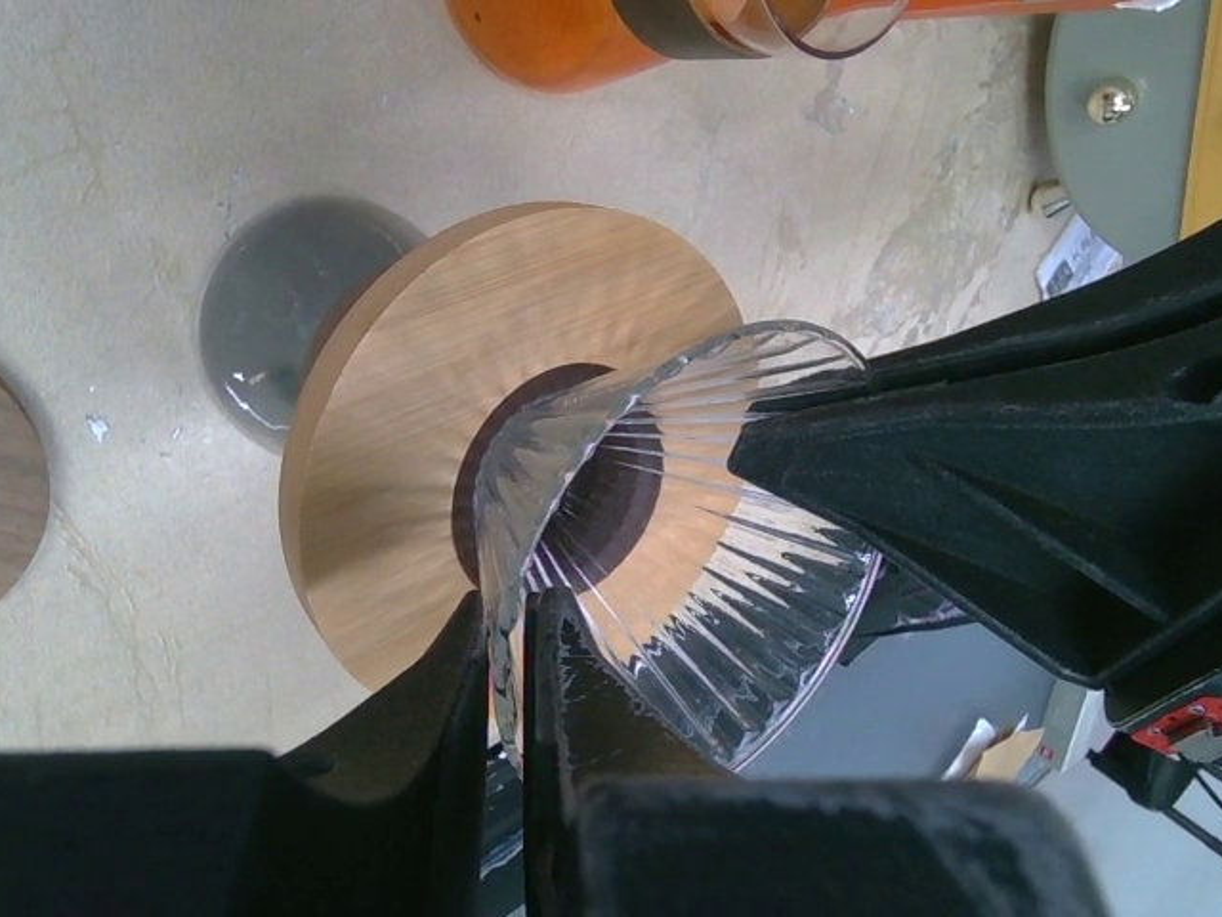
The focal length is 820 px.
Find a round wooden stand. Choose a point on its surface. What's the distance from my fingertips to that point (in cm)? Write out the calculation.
Where the fingertips would meet: at (526, 605), depth ≈ 14.8 cm
Round wooden stand: at (554, 285), depth ≈ 16.1 cm
Forward = object depth − fingertip depth = 16.1 − 14.8 = 1.3 cm
Right of the fingertips ≈ 0.5 cm
Down from the fingertips ≈ -6.0 cm
Total distance = √(forward² + right² + down²) = √(1.3² + 0.5² + (-6.0)²) = 6.2 cm
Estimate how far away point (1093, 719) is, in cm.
86.9
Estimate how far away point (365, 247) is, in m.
0.283
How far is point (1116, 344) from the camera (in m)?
0.130
